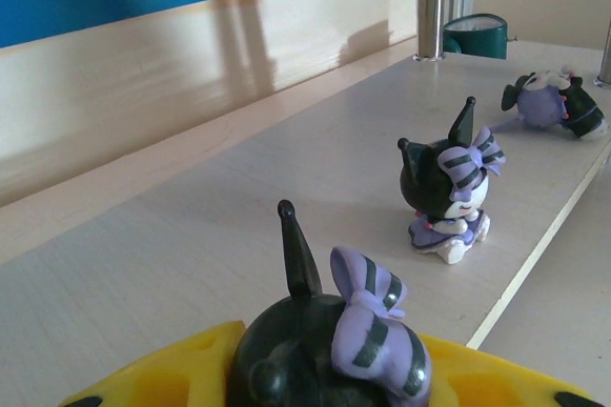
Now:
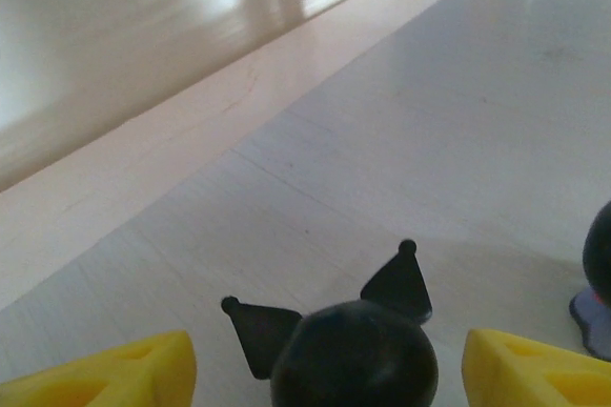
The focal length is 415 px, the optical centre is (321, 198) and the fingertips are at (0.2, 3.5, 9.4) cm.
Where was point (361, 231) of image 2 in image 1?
[293, 199]
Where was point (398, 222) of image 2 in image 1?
[316, 194]
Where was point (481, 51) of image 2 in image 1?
[388, 107]
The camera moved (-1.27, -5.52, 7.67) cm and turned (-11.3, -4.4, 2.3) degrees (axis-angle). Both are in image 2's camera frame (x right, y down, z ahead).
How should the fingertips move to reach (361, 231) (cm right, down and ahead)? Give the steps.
In image 1: (293, 199)
Lens distortion: small
Without the rotation = (293, 199) rotated by (11.3, 4.4, -2.3) degrees = (323, 117)
Parallax in y = 117 - 231 = -114 px
Pixels from centre = 117 - 198 = -81 px
Depth = (focal length · move down - pixels from centre · move ahead) / parallax = (415 · (-5.52) - (-81) · 7.67) / (-114) = (-2290.8 - (-621.27)) / (-114) = -1669.53 / (-114) = 14.6 cm
Right of the camera = (x - centre x) · depth / focal length = (361 - 321) · 14.6 / 415 = 1.4 cm
Down from the camera = (y - centre y) · depth / focal length = (231 - 198) · 14.6 / 415 = 1.2 cm
Offset = (right, down, depth) - fingertips = (1.4, 1.2, 14.6) - (0.2, 3.5, 9.4) = (1.2, -2.3, 5.2) cm
Between the fingers? no
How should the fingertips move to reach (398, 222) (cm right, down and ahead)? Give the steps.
In image 1: (316, 194)
Lens distortion: small
Without the rotation = (316, 194) rotated by (11.3, 4.4, -2.3) degrees = (346, 110)
Parallax in y = 110 - 222 = -112 px
Pixels from centre = 110 - 198 = -88 px
Depth = (focal length · move down - pixels from centre · move ahead) / parallax = (415 · (-5.52) - (-88) · 7.67) / (-112) = (-2290.8 - (-674.96)) / (-112) = -1615.84 / (-112) = 14.4 cm
Right of the camera = (x - centre x) · depth / focal length = (398 - 321) · 14.4 / 415 = 2.7 cm
Down from the camera = (y - centre y) · depth / focal length = (222 - 198) · 14.4 / 415 = 0.8 cm
Offset = (right, down, depth) - fingertips = (2.7, 0.8, 14.4) - (0.2, 3.5, 9.4) = (2.5, -2.7, 5.0) cm
Between the fingers? no
